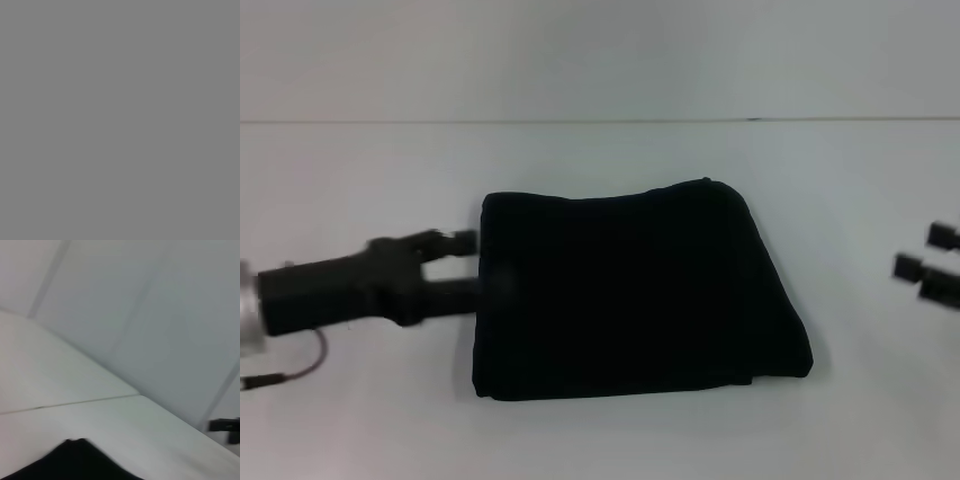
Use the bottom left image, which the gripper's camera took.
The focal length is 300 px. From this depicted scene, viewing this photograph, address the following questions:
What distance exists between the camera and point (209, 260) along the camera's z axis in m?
0.886

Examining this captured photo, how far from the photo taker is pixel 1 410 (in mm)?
485

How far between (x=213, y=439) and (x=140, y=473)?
0.417m

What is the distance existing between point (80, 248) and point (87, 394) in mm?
585

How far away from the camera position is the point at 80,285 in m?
1.070

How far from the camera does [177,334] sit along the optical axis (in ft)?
3.005

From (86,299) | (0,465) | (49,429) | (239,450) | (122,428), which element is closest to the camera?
(0,465)

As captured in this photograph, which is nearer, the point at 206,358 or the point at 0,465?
the point at 0,465

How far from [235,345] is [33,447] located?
0.618 metres

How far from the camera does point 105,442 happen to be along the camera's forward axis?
1.789ft

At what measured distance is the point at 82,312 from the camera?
3.499 feet

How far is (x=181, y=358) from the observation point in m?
0.907

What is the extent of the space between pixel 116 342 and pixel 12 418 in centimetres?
57.0

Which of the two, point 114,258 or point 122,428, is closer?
point 122,428

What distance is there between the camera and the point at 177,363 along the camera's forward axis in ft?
2.993

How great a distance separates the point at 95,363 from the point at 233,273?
1.618ft

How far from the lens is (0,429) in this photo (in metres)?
0.441

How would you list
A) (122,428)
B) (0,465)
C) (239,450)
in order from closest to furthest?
(0,465) < (122,428) < (239,450)

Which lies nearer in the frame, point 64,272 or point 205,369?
point 205,369

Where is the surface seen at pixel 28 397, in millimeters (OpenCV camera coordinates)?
(-171, 70, 569)

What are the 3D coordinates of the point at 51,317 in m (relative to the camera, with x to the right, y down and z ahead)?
(-0.251, -0.156, 1.124)

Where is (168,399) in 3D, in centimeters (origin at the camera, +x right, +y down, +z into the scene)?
(14.7, 12.0, 92.2)

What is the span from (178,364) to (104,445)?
0.450 m
